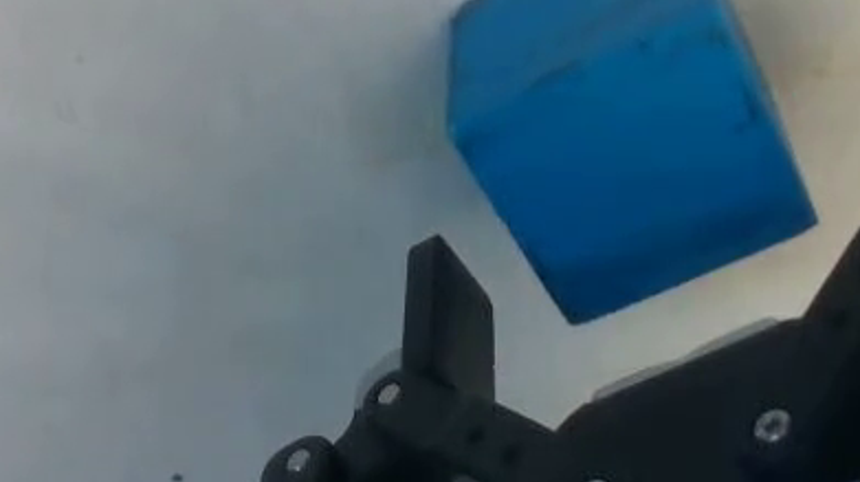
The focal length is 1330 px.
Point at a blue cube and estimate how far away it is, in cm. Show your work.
Position in the image: (610, 113)
Opposite edges: (477, 181), (752, 57)
Apparent span = sqrt((752 - 477)^2 + (181 - 57)^2) = 302 px
True span: about 5.0 cm
Distance = focal length * true span / apparent span = 1330 * 5.0 / 302 = 22.0 cm
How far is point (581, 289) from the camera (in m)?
0.24
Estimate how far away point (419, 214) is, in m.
0.29
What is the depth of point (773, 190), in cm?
23.1
